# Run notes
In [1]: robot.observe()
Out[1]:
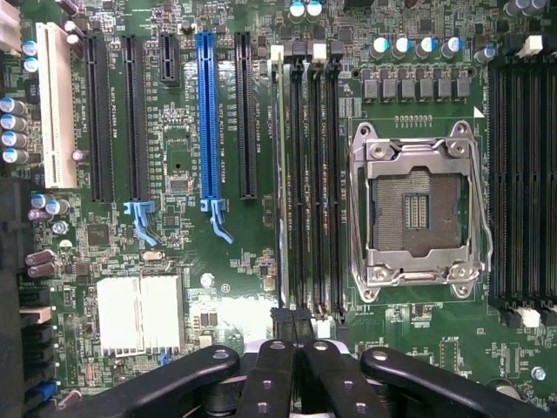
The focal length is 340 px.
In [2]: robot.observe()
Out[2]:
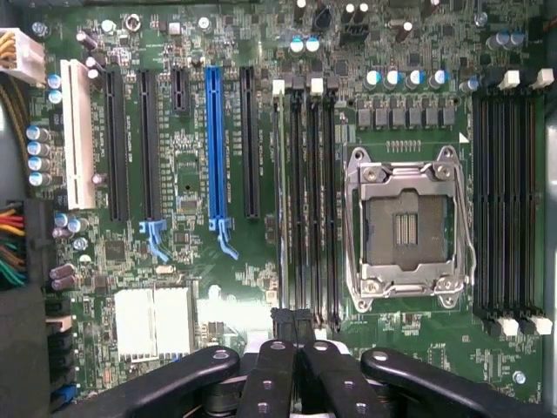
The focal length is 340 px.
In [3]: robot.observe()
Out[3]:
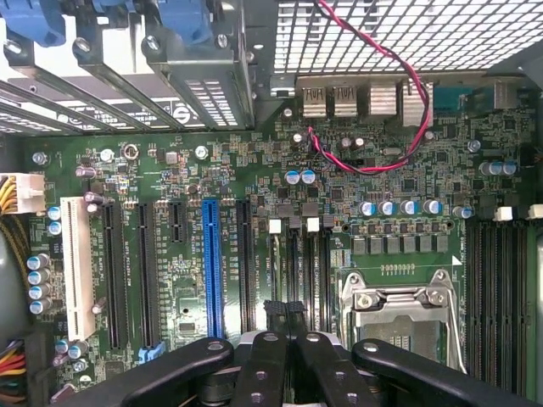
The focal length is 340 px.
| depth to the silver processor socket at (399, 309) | 206 millimetres. |
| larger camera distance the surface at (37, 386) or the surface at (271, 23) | The surface at (37, 386). |
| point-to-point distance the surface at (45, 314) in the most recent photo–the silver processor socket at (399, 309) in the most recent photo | 223 millimetres. |
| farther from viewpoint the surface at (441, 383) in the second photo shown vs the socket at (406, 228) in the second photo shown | The socket at (406, 228) in the second photo shown. |
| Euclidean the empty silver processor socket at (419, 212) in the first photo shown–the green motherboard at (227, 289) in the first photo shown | 119 millimetres. |
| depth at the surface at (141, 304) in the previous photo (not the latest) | 206 millimetres. |
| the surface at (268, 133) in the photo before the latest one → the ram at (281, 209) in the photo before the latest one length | 48 millimetres. |
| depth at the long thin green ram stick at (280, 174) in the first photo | 187 millimetres. |
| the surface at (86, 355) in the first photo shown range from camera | 199 millimetres. |
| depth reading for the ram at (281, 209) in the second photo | 213 millimetres. |
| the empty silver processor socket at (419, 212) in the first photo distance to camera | 196 millimetres. |
